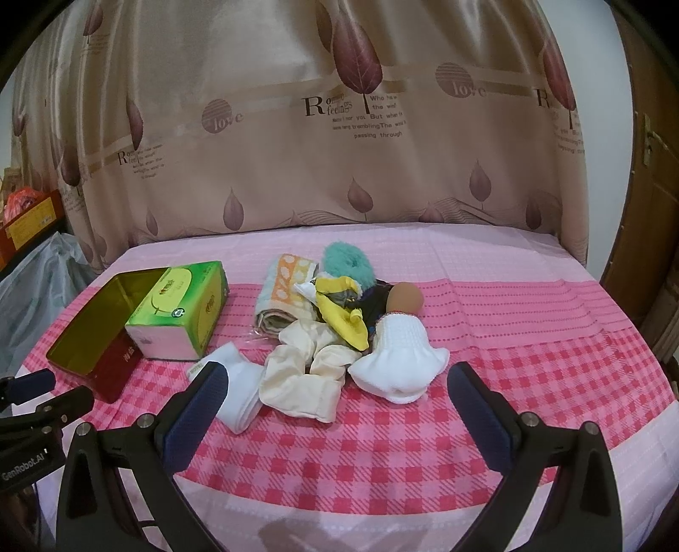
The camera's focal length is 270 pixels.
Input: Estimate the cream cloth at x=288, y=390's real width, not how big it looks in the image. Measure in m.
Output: 0.064 metres
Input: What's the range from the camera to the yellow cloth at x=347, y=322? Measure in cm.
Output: 23.3 centimetres
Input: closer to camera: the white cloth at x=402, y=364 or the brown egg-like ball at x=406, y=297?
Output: the white cloth
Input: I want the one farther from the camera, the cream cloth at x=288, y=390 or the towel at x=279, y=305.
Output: the towel
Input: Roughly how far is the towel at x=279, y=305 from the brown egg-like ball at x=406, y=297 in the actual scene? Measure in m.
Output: 0.135 metres
